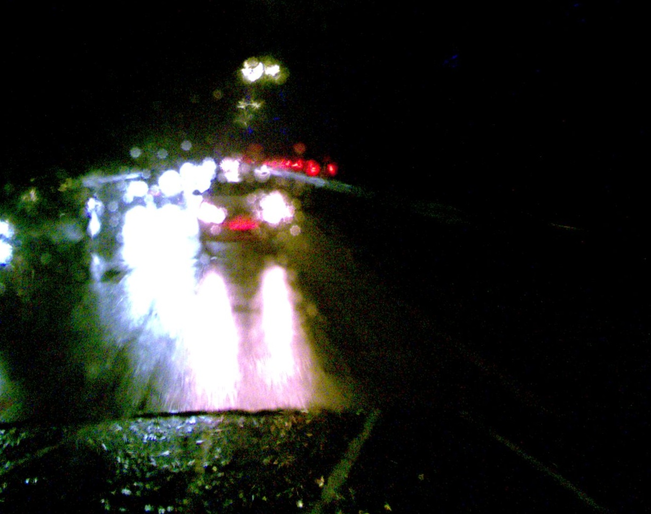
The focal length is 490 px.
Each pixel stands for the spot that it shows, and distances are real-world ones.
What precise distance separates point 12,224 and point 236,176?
5.25 meters

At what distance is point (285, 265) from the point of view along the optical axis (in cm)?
796

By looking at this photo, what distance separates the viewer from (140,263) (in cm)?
797

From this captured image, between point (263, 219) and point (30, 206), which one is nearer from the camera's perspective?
point (30, 206)

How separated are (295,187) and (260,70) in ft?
85.8

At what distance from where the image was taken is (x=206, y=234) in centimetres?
862

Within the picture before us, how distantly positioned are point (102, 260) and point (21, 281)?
3110 mm

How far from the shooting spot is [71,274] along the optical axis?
23.9 ft

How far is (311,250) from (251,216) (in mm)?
1237

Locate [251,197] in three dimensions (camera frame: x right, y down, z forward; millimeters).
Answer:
(-1317, -1052, 8819)

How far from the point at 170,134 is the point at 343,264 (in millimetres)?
63825

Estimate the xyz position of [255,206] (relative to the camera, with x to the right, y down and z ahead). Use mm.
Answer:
(-1274, -906, 9058)

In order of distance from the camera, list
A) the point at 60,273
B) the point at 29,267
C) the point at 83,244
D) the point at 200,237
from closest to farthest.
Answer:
the point at 29,267 < the point at 60,273 < the point at 83,244 < the point at 200,237

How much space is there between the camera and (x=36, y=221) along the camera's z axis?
5.79 meters

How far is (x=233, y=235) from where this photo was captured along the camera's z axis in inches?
349

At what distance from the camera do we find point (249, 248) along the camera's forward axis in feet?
29.2

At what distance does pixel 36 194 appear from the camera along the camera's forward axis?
246 inches

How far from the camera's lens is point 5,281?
193 inches

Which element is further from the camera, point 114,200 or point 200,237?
point 114,200

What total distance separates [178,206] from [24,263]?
12947 millimetres

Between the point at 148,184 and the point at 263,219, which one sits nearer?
the point at 263,219

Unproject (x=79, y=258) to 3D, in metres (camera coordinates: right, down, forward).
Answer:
(-4.10, 0.11, 7.74)

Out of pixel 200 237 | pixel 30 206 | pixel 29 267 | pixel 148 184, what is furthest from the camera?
pixel 148 184
